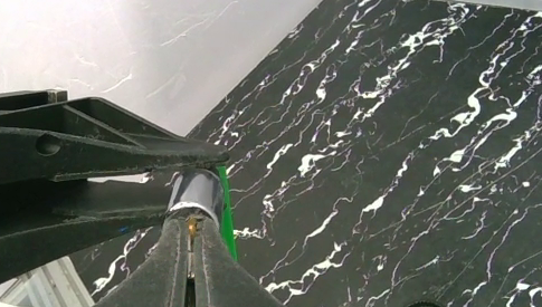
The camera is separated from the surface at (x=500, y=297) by 48.2 cm.
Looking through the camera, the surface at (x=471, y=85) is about 66.8 cm away.
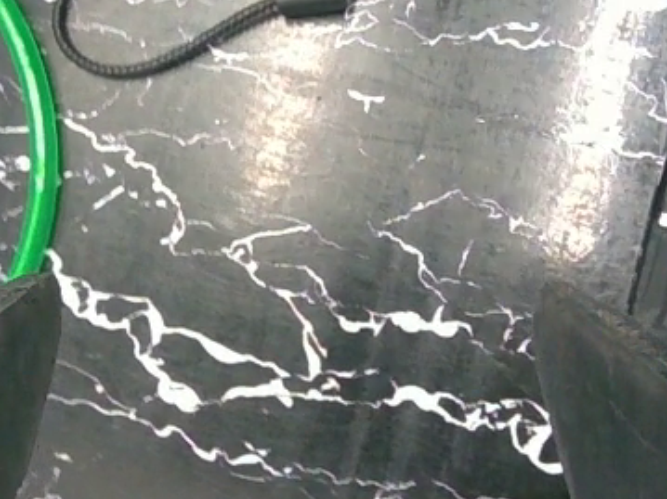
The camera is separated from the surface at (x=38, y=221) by 36.6 cm.
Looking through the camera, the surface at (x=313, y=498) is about 37.0 cm away.
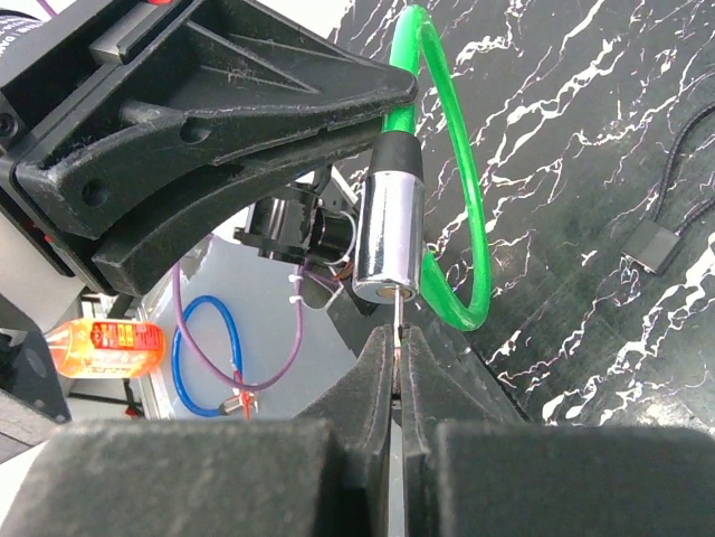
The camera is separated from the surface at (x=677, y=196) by 34.6 cm.
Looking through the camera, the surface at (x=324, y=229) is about 53.0 cm away.
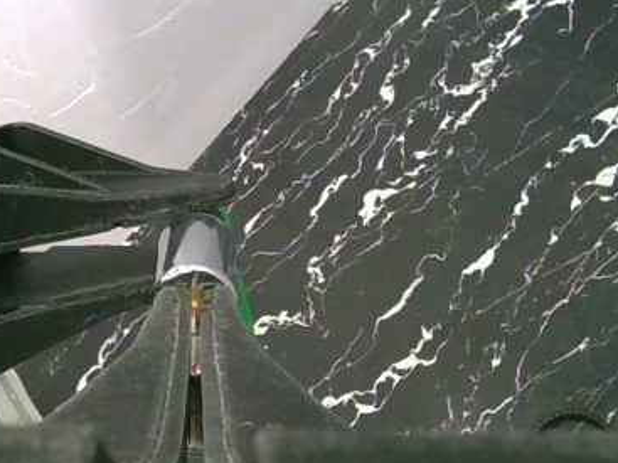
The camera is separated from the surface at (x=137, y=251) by 21.1 cm.
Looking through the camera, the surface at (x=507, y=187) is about 60.8 cm away.
